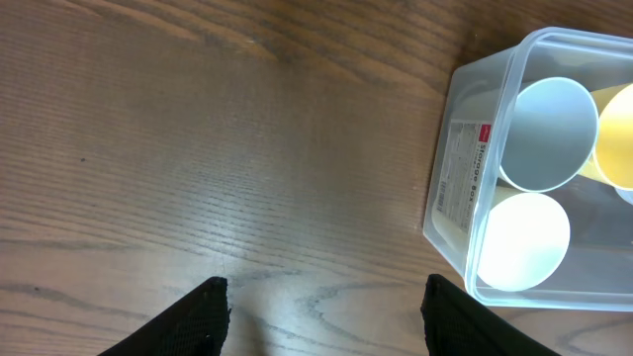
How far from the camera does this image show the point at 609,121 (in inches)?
8.89

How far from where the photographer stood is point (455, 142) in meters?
0.262

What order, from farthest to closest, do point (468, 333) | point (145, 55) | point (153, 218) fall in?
1. point (153, 218)
2. point (145, 55)
3. point (468, 333)

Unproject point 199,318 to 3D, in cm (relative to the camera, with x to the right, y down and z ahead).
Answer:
(-3.0, 3.6, 8.1)

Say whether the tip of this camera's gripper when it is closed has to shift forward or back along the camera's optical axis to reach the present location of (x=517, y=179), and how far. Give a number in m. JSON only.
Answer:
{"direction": "forward", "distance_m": 0.127}

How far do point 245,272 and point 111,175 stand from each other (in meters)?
0.142

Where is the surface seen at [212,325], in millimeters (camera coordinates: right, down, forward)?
(-30, 41, 89)

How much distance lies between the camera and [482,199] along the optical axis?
0.209m

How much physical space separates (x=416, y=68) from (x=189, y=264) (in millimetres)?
268

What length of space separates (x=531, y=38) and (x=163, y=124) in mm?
268

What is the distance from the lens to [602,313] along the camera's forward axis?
0.368 metres

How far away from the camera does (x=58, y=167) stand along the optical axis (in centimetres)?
25.8

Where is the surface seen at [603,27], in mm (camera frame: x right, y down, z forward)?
(265, -141, 296)

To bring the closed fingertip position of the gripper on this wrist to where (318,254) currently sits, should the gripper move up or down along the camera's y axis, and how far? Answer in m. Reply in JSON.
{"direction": "down", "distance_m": 0.038}

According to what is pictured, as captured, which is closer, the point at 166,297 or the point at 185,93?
the point at 185,93

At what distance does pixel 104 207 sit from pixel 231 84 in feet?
0.491

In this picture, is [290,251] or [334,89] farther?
[290,251]

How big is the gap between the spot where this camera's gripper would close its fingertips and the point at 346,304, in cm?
24.4

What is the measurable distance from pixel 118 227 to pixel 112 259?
30 mm

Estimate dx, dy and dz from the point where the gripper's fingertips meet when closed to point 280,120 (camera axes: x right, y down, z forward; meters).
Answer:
(-0.032, -0.084, 0.180)

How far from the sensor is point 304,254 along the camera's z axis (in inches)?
11.93

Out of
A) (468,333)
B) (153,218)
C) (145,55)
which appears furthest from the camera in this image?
(153,218)

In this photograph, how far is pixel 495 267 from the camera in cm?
22.7

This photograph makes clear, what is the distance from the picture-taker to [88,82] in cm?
24.9

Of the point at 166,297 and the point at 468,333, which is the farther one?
the point at 166,297

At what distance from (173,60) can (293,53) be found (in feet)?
0.313

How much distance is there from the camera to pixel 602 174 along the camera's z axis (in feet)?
0.741
